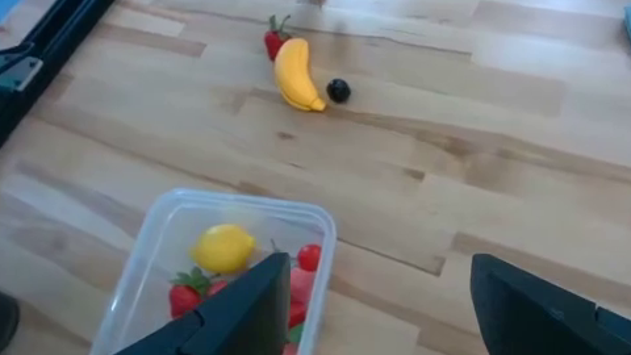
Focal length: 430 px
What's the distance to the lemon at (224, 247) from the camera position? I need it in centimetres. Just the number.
37
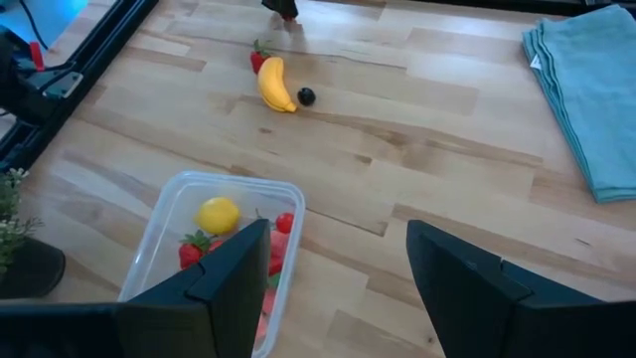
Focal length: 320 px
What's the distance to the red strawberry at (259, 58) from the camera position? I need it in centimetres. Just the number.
48
